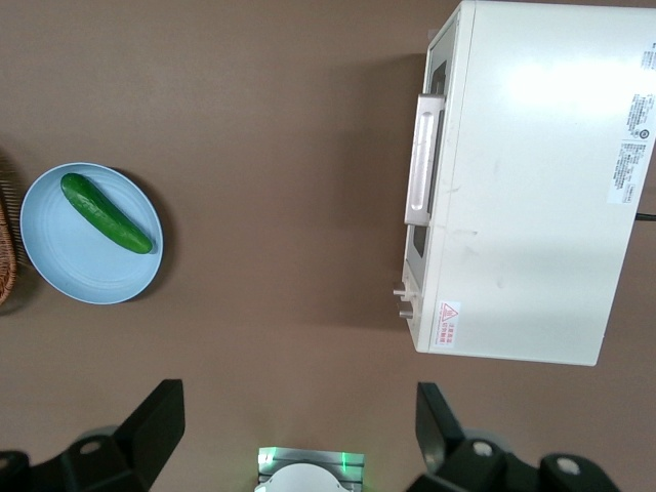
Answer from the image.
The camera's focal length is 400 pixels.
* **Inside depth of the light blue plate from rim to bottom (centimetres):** 1.7 centimeters
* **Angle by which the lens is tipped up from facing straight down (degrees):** 15 deg
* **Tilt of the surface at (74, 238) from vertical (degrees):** 89 deg
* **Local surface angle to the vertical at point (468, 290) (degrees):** 89 deg
